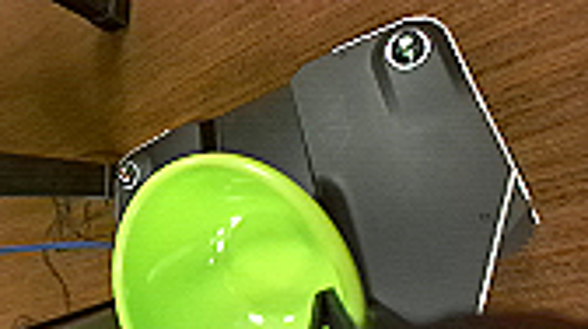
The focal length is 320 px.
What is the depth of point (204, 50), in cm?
84.9
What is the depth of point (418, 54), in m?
0.420
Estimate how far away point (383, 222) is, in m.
0.398
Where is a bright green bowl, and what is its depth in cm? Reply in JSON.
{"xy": [232, 250], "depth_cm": 16.9}
